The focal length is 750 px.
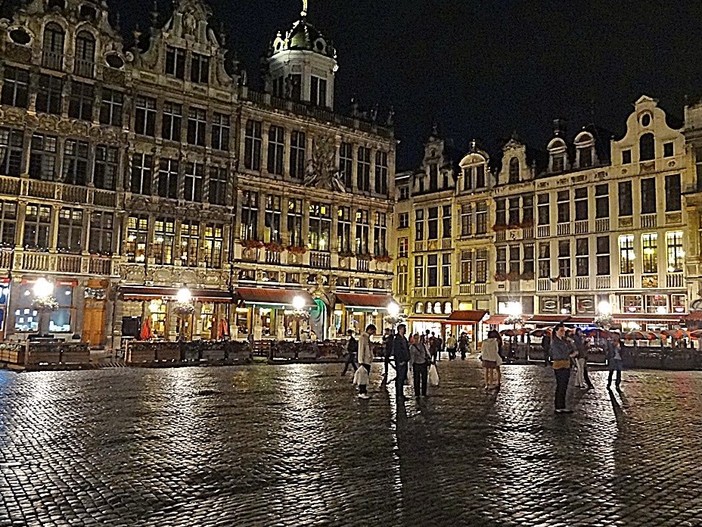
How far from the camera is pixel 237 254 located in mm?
44623

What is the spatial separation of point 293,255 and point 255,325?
524cm

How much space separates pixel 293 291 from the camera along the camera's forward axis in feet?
152

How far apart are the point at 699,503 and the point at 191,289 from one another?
35.7m

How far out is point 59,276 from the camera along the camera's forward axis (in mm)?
37656

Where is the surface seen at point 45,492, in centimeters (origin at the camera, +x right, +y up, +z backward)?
(-355, -266, -892)

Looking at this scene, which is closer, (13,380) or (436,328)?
(13,380)

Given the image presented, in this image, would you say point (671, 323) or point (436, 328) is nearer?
point (671, 323)

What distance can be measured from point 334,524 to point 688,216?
40729 mm

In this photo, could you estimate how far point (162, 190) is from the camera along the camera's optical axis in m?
41.8

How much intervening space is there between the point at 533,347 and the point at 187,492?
108 feet

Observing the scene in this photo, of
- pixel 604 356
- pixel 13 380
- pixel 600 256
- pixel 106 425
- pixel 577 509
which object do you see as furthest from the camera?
pixel 600 256

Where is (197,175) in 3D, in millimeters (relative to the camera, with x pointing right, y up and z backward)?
(-8892, 5109, -43174)

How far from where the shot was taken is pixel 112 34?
40.0 m

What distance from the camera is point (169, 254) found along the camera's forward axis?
1639 inches

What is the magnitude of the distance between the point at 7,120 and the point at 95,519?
33.4 m

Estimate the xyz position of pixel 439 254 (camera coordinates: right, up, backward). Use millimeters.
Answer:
(6611, 668, -55865)

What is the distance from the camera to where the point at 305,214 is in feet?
157

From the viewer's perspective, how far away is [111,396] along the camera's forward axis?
18955mm

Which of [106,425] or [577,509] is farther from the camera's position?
[106,425]

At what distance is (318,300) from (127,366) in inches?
775

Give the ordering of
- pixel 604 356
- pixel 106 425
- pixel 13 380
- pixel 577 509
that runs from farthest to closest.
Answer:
1. pixel 604 356
2. pixel 13 380
3. pixel 106 425
4. pixel 577 509

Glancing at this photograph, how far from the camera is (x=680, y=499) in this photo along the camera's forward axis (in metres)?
8.73
